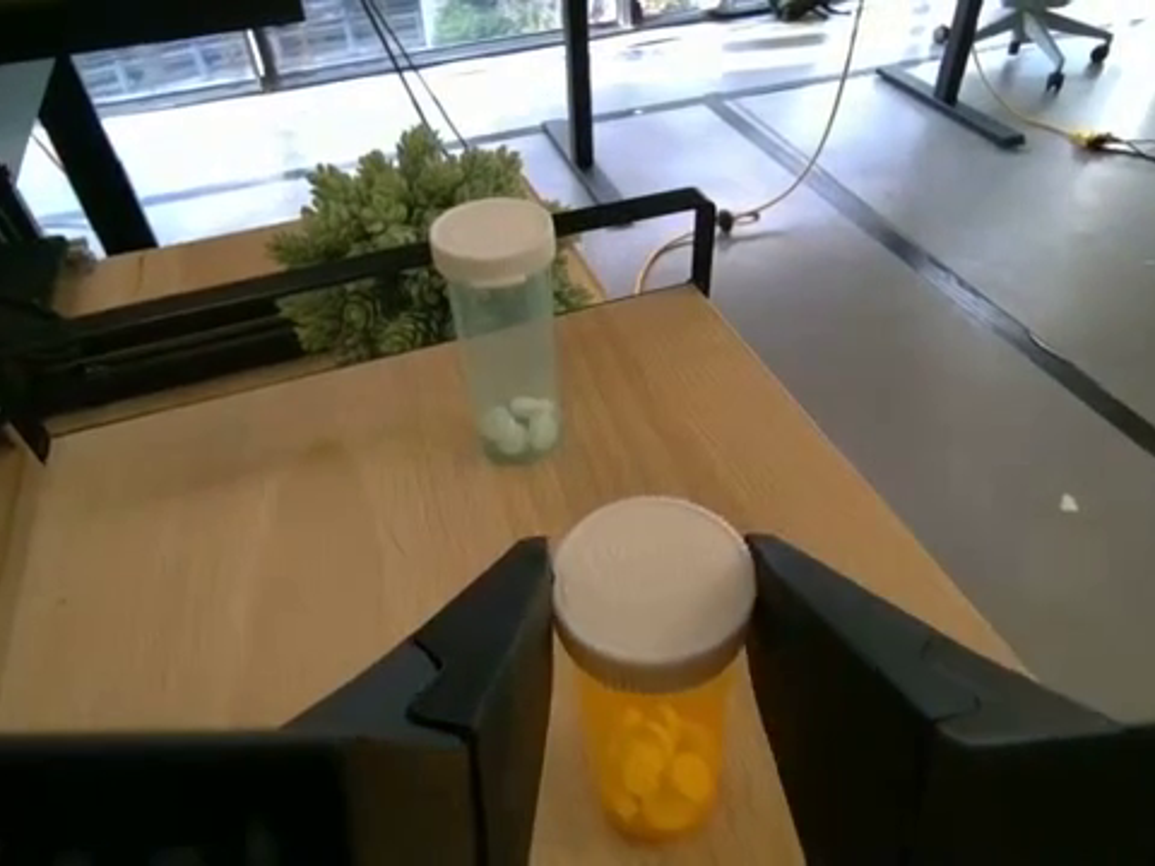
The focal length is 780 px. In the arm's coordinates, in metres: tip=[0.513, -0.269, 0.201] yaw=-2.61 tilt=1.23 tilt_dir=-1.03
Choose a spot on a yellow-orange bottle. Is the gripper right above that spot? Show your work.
Yellow-orange bottle: pixel (650, 561)
Going straight down, the gripper lands at: (659, 566)
Offset right in the image: about -0.002 m
Offset up in the image: about -0.006 m
Image right, in the arm's axes = (cos(yaw), sin(yaw)) = (cos(-2.61), sin(-2.61)) = (-0.862, -0.507)
Image up, in the arm's axes = (-sin(yaw), cos(yaw)) = (0.507, -0.862)
Move = offset right * image right + offset up * image up = -0.002 * (-0.862, -0.507) + (-0.006) * (0.507, -0.862) = (-0.001, 0.006) m
New position = tip + move = (0.513, -0.269) + (-0.001, 0.006) = (0.512, -0.263) m
Length of the move = sqrt((-0.001)^2 + 0.006^2) = 0.006 m
Lined up (within 0.02 m)? 0.006 < 0.02, so yes
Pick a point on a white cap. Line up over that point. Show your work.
White cap: pixel (489, 236)
Going straight down, the gripper lands at: (659, 566)
Offset right in the image: about -0.030 m
Offset up in the image: about 0.081 m
Image right, in the arm's axes = (cos(yaw), sin(yaw)) = (cos(-2.61), sin(-2.61)) = (-0.862, -0.507)
Image up, in the arm's axes = (-sin(yaw), cos(yaw)) = (0.507, -0.862)
Move = offset right * image right + offset up * image up = -0.030 * (-0.862, -0.507) + 0.081 * (0.507, -0.862) = (0.067, -0.055) m
New position = tip + move = (0.513, -0.269) + (0.067, -0.055) = (0.580, -0.324) m
Length of the move = sqrt(0.067^2 + (-0.055)^2) = 0.087 m
Lined up already (within 0.02 m)? 0.087 >= 0.02, so no
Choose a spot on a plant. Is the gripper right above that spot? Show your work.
Plant: pixel (378, 316)
Going straight down, the gripper lands at: (659, 566)
Offset right in the image: about -0.105 m
Offset up in the image: about 0.225 m
Image right, in the arm's axes = (cos(yaw), sin(yaw)) = (cos(-2.61), sin(-2.61)) = (-0.862, -0.507)
Image up, in the arm's axes = (-sin(yaw), cos(yaw)) = (0.507, -0.862)
Move = offset right * image right + offset up * image up = -0.105 * (-0.862, -0.507) + 0.225 * (0.507, -0.862) = (0.205, -0.141) m
New position = tip + move = (0.513, -0.269) + (0.205, -0.141) = (0.718, -0.410) m
Length of the move = sqrt(0.205^2 + (-0.141)^2) = 0.249 m
Lined up (within 0.02 m)? 0.249 >= 0.02, so no
